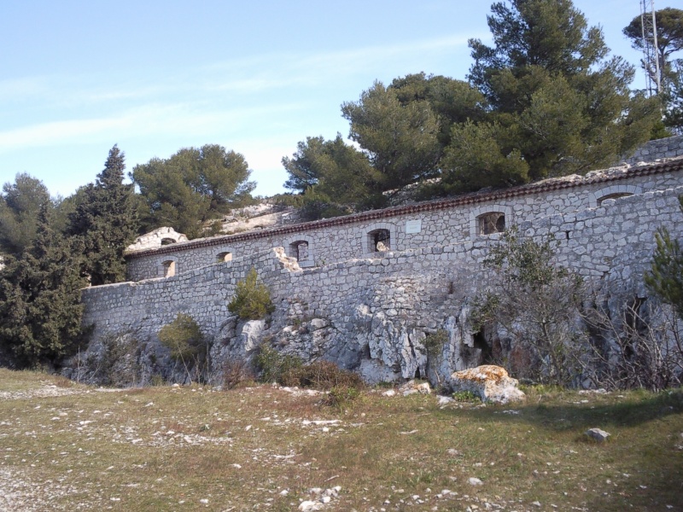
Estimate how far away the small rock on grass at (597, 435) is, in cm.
810.2
